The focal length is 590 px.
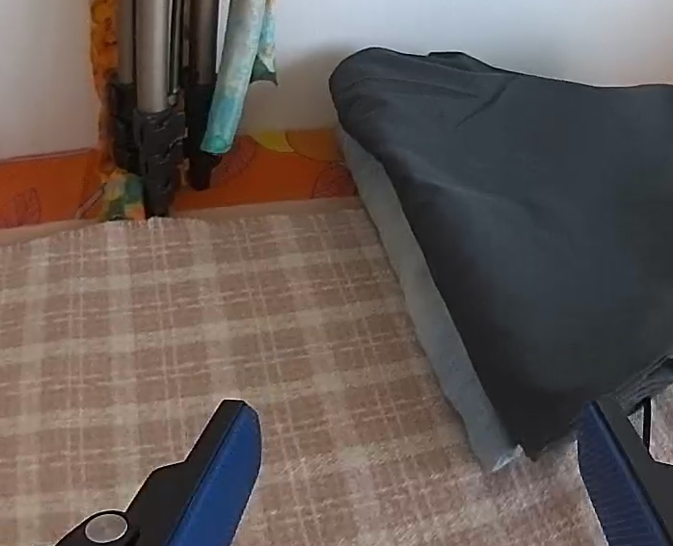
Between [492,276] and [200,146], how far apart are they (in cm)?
19.4

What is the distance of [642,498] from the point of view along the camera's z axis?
76 millimetres

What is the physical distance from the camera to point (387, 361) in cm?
28.7

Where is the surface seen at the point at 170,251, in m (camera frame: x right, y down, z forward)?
(-0.093, -0.011, 0.322)

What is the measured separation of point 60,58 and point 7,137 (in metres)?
0.07

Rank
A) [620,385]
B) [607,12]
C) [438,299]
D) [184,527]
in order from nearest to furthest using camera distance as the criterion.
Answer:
[184,527]
[620,385]
[438,299]
[607,12]

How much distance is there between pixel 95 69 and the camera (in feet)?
1.08

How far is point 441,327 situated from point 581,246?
7.7cm

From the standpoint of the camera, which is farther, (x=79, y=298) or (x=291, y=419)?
(x=79, y=298)

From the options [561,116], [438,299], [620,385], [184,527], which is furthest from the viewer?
[561,116]

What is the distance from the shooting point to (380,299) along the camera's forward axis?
0.31 m

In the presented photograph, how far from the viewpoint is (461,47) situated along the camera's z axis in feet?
1.29

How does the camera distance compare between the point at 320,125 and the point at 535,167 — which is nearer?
the point at 535,167

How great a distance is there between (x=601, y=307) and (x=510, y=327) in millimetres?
42

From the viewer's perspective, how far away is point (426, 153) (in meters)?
0.29

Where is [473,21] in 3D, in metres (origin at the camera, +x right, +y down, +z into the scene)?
(0.093, -0.177, 0.382)

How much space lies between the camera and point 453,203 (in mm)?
264

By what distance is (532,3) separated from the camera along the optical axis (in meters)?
0.38

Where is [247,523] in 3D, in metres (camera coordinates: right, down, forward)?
(-0.038, 0.101, 0.223)

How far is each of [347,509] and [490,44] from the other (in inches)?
13.03

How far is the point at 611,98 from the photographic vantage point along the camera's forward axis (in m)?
0.34

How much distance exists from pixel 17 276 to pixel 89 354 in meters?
0.07

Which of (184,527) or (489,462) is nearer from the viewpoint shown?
(184,527)
